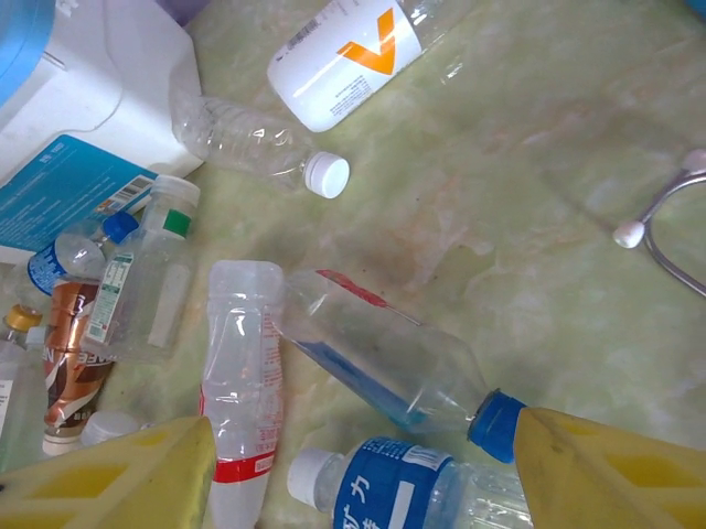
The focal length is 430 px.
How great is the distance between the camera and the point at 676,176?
226 millimetres

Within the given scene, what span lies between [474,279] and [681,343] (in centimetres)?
10.9

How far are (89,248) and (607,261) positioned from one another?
45.2 centimetres

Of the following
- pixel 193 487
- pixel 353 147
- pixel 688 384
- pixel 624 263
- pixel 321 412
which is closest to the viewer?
pixel 193 487

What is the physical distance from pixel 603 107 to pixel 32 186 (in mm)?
451

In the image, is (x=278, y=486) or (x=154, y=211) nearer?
(x=278, y=486)

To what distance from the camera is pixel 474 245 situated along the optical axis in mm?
274

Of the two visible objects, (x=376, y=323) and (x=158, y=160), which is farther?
(x=158, y=160)

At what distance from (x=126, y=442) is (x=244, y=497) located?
236 millimetres

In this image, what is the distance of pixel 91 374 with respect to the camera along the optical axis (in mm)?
391

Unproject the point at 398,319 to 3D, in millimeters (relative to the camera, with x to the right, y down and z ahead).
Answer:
(24, 30, 238)

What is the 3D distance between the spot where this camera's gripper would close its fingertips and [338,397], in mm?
210

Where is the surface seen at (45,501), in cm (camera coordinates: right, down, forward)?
(-4.4, 3.4, 6.0)

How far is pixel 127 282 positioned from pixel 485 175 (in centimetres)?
28.6

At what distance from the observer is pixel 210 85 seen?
1.488 ft

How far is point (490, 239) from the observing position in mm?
270

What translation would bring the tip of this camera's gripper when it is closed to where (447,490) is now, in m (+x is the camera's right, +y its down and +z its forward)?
(0.042, 0.071, 0.110)

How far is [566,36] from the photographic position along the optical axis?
277 millimetres

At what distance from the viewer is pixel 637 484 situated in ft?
0.233

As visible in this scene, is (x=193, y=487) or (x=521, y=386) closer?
(x=193, y=487)

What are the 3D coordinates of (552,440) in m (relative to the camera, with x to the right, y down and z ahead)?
(0.035, 0.031, 0.076)

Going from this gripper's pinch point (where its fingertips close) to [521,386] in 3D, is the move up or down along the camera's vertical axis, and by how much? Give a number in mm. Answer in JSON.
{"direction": "down", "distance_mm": 32}

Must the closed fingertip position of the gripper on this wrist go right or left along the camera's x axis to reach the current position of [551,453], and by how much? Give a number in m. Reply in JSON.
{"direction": "right", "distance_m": 0.033}

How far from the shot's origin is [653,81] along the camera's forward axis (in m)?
0.246

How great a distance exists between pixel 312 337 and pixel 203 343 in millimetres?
156

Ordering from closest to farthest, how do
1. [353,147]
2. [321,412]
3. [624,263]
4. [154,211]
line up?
[624,263], [321,412], [353,147], [154,211]

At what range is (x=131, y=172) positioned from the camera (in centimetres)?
39.6
